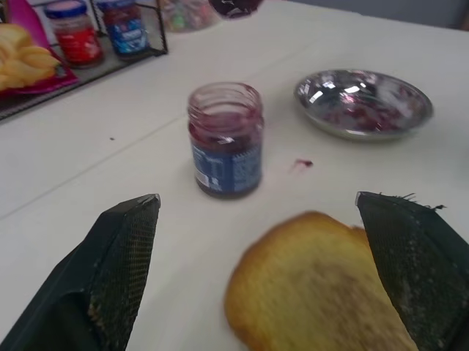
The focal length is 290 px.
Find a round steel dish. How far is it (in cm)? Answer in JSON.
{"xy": [357, 105], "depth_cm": 33.8}
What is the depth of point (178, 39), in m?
0.533
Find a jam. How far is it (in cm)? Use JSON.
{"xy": [223, 177], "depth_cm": 22.0}
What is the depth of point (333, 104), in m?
0.340
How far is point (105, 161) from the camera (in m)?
0.284
